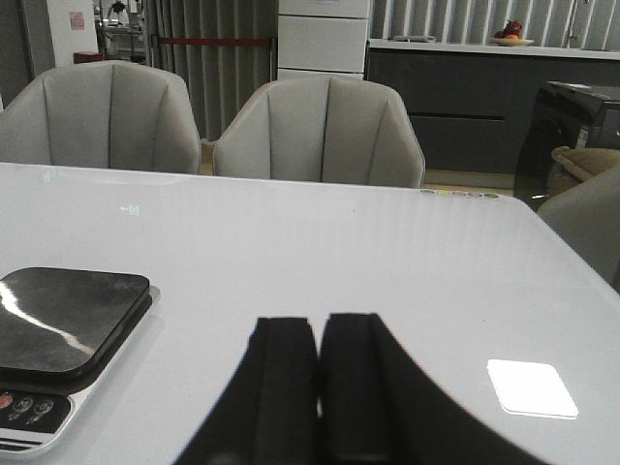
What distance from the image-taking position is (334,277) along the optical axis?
0.553 meters

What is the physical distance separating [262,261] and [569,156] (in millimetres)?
1345

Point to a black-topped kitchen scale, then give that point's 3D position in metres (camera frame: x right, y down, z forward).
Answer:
[58,339], at (-0.190, 0.091, 0.368)

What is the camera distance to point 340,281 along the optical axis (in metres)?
0.544

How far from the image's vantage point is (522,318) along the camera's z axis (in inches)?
19.27

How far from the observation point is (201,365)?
40.1 cm

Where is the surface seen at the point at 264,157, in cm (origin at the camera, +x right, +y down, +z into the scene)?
(-10.2, -15.3, 114.4)

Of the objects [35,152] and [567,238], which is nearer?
[567,238]

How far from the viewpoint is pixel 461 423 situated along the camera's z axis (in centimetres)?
7.5

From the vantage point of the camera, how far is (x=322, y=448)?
8.0cm

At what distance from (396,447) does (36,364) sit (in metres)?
0.341

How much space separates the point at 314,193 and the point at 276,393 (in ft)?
2.445

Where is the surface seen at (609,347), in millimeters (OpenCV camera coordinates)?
(284, 118, 452)

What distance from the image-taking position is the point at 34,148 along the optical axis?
1.121m

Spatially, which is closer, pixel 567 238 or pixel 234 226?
pixel 234 226

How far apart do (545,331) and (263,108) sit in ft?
2.748

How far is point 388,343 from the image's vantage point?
0.344 ft

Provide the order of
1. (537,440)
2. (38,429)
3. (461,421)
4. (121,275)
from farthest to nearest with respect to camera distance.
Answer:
(121,275)
(537,440)
(38,429)
(461,421)
